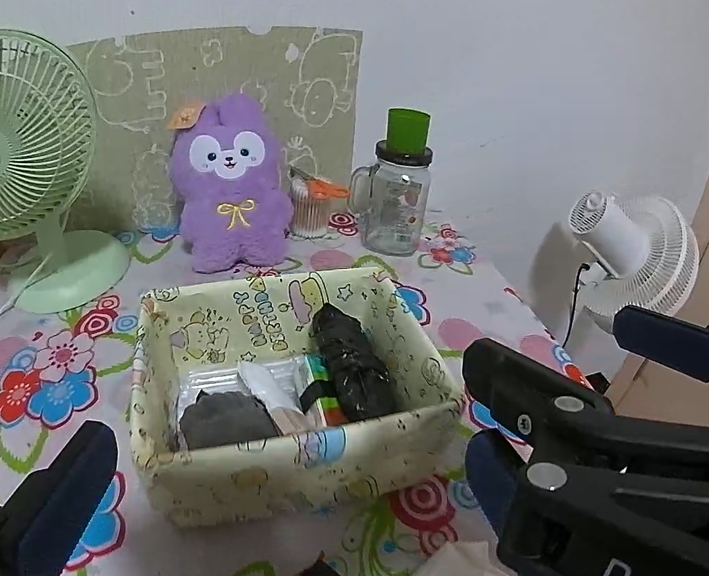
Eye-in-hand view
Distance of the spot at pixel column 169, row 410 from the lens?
It's 10.9 in away.
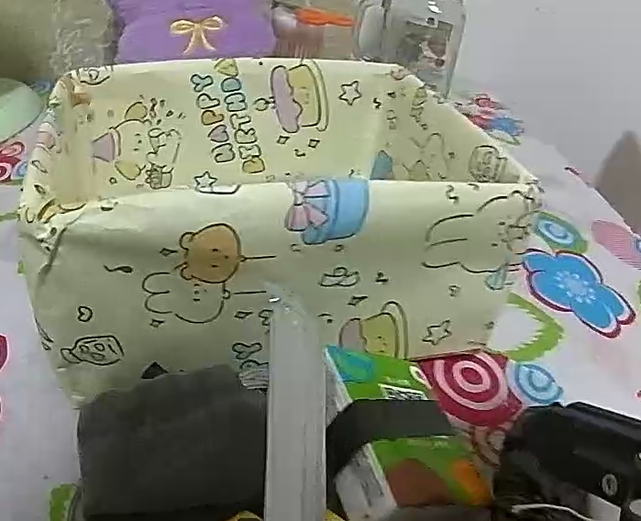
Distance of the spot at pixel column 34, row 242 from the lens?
It's 6.3 in away.
